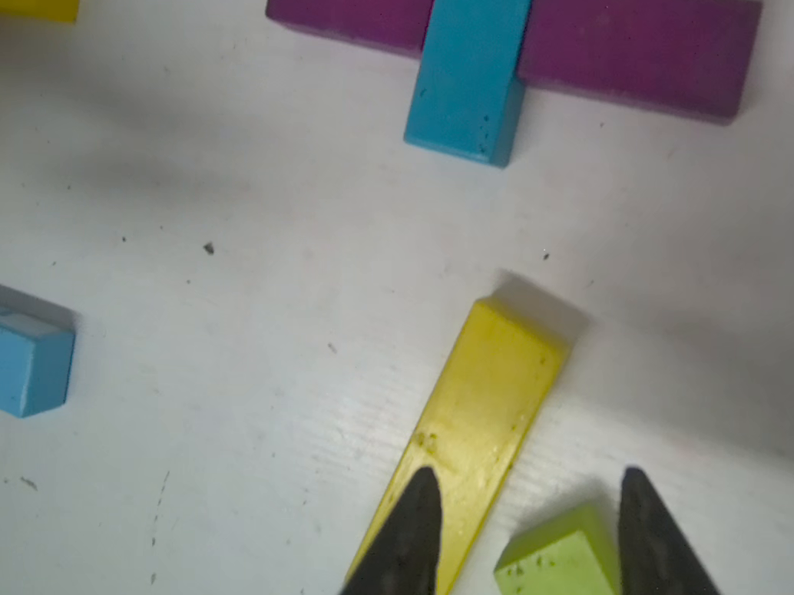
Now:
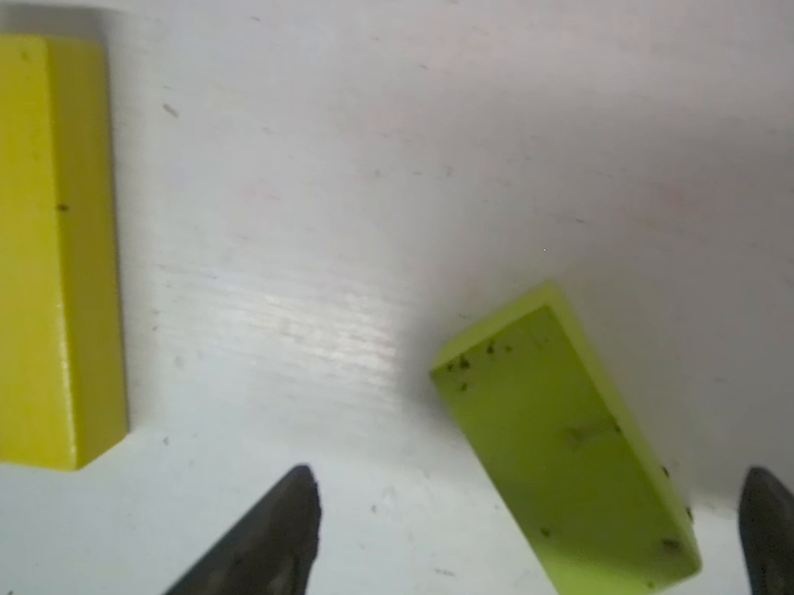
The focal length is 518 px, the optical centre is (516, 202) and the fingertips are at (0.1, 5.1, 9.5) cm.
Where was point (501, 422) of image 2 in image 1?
out of view
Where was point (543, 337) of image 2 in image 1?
[578, 558]
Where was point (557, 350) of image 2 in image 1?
[590, 570]
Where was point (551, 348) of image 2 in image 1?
[584, 568]
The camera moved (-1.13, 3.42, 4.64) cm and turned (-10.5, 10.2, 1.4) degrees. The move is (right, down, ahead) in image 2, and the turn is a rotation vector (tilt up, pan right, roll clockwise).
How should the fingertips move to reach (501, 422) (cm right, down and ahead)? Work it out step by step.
Same point in image 1: out of view, so can't triangulate
Estimated depth ≈ 10.0 cm
Right of the camera ≈ -0.3 cm
Down from the camera ≈ 4.0 cm
From the fingertips = (right, down, depth) - fingertips = (-0.3, 4.0, 10.0) - (0.1, 5.1, 9.5) = (-0.4, -1.1, 0.5) cm
If I closed now, would that point be between the fingertips? maybe
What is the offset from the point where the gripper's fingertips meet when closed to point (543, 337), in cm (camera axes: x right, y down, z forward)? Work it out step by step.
Same point in image 1: (578, 558)
Lens distortion: small, but non-square pixels can throw off triangulation
Estimated depth ≈ 9.7 cm
Right of the camera ≈ 0.5 cm
Down from the camera ≈ 2.3 cm
From the fingertips = (right, down, depth) - fingertips = (0.5, 2.3, 9.7) - (0.1, 5.1, 9.5) = (0.4, -2.8, 0.2) cm
If I closed now, would that point be between the fingertips? no
